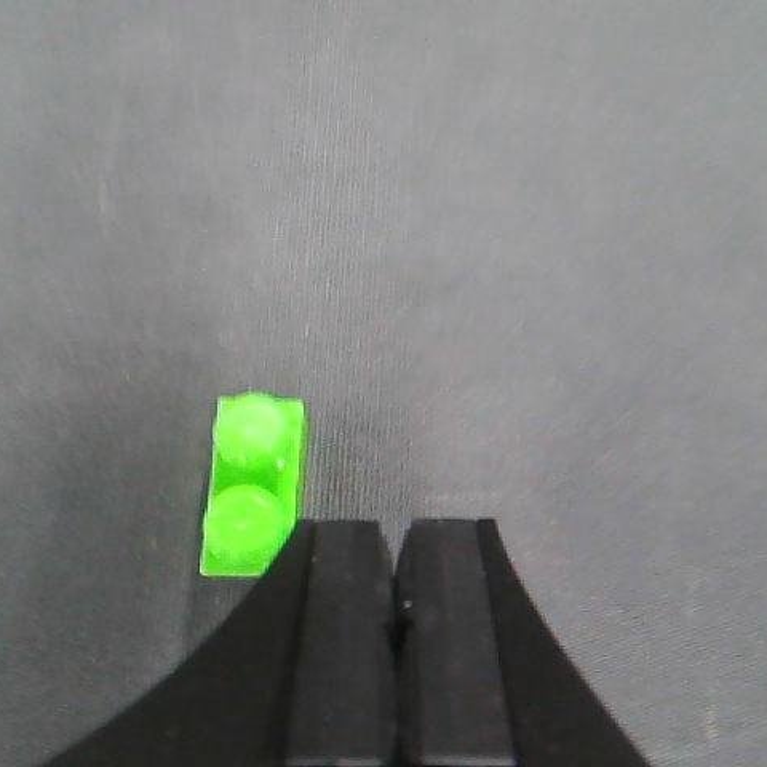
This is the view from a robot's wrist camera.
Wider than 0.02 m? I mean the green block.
Yes.
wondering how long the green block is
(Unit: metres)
0.062 m.
